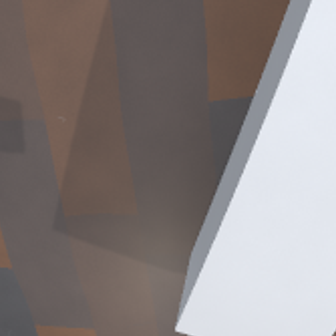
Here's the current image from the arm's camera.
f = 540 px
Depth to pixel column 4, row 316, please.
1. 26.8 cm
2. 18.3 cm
1
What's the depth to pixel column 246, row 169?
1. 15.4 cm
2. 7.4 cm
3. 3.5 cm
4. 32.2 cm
1
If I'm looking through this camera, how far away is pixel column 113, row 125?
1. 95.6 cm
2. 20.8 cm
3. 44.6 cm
2
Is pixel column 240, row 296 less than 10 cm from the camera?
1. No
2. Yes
1
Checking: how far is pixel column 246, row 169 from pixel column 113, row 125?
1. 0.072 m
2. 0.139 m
1
